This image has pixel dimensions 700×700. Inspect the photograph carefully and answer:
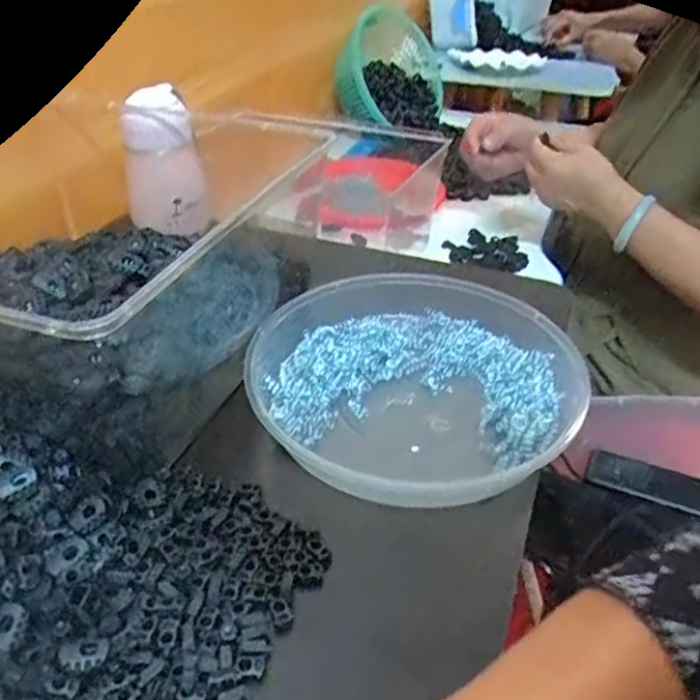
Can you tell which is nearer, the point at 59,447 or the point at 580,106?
the point at 59,447

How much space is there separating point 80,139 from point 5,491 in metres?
0.407

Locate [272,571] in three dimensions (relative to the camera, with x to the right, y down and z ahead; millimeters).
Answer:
(-42, 121, 347)

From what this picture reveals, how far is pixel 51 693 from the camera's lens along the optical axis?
288mm

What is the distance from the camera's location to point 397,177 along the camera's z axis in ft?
3.495

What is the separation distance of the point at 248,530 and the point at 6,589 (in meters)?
0.123

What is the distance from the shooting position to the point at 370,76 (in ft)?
4.020

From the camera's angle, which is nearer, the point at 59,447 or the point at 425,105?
the point at 59,447

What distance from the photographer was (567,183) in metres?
0.743

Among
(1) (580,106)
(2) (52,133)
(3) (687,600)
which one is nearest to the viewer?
(3) (687,600)

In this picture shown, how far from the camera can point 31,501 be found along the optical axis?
0.345 m

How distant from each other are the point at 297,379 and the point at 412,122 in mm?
850

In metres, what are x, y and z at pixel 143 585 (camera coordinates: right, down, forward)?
(-0.110, 0.126, 0.339)

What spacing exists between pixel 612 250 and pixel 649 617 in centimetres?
58.5

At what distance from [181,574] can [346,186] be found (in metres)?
0.750

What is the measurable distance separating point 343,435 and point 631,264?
490mm

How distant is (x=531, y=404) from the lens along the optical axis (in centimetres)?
44.4

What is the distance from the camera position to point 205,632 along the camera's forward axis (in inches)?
12.50

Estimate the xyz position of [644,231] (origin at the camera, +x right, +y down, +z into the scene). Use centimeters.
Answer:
(32.2, -13.0, 69.5)

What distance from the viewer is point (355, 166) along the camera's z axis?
43.70 inches

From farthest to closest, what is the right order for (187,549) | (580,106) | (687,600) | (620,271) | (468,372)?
(580,106) → (620,271) → (468,372) → (187,549) → (687,600)

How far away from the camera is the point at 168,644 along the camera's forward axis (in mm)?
309

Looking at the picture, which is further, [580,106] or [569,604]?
[580,106]
